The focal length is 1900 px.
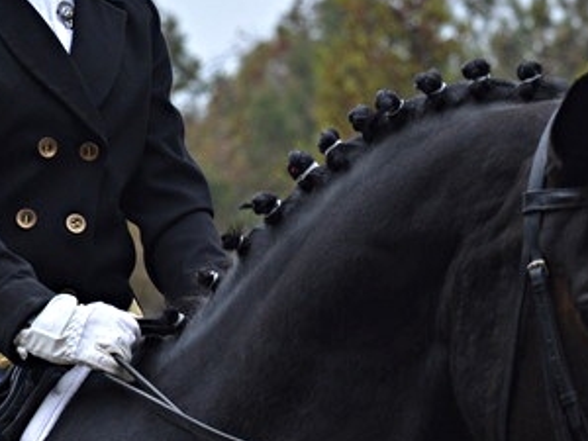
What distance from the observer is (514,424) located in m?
2.95

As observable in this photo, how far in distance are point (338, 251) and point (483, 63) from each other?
1.41 ft

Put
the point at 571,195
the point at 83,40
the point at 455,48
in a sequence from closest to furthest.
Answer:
the point at 571,195, the point at 83,40, the point at 455,48

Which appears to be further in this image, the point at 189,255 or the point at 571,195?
the point at 189,255

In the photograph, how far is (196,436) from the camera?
10.7ft

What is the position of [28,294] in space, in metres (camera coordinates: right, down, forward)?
(-0.45, 0.13, 3.33)

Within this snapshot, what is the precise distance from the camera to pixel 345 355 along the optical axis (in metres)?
3.21

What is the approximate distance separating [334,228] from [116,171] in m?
0.63

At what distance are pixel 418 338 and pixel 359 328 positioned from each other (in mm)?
105

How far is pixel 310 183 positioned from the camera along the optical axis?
3.39m

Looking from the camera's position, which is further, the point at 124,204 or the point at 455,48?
the point at 455,48

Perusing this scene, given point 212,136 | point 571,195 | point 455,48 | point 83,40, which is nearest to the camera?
point 571,195

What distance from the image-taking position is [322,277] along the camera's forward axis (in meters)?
3.24

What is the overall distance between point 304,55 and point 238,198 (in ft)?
32.5

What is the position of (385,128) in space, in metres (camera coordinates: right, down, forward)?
(0.16, -0.16, 3.37)

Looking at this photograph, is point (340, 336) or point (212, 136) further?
point (212, 136)

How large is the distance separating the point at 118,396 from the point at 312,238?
461 mm

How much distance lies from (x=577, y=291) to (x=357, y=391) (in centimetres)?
50

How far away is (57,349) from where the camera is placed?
3.31 metres

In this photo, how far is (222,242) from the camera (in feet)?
12.0

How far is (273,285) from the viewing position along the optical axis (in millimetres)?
3330

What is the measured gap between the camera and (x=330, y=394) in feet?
10.6

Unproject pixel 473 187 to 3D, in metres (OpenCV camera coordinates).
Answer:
(0.30, -0.05, 3.12)
